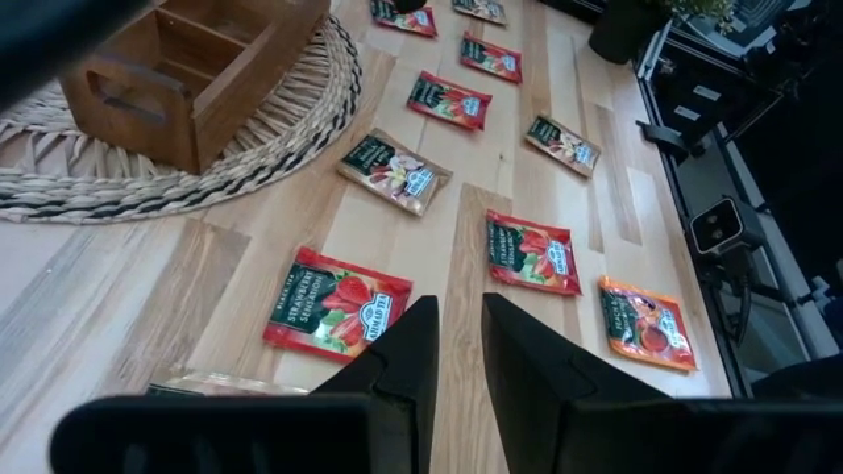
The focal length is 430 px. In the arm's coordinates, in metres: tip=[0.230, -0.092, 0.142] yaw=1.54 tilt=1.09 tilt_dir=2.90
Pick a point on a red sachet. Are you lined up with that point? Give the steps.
Red sachet: at (337, 303)
Where the gripper would land if it went straight down: (338, 453)
Error right in the image: about -0.013 m
Error up in the image: about 0.082 m
Image right, in the arm's axes = (cos(yaw), sin(yaw)) = (cos(1.54), sin(1.54)) = (0.031, 1.000)
Image up, in the arm's axes = (-sin(yaw), cos(yaw)) = (-1.000, 0.031)
Move = error right * image right + error up * image up = -0.013 * (0.031, 1.000) + 0.082 * (-1.000, 0.031) = (-0.082, -0.010) m
New position = tip + move = (0.230, -0.092) + (-0.082, -0.010) = (0.148, -0.102) m
Distance to move = sqrt((-0.082)^2 + (-0.010)^2) = 0.083 m
Lined up (within 0.02 m)? 0.083 >= 0.02, so no
